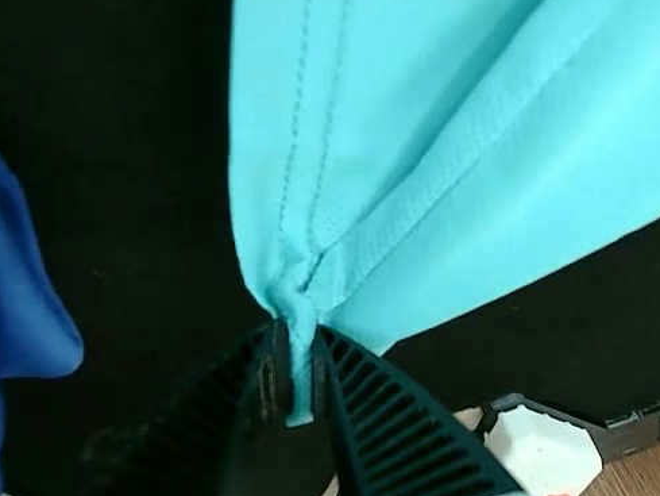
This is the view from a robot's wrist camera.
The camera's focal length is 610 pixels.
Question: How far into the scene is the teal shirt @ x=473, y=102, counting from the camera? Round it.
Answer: roughly 13 cm

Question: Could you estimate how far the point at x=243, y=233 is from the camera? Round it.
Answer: roughly 14 cm

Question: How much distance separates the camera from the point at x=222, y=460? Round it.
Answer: roughly 9 cm

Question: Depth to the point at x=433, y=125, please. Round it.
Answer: roughly 13 cm

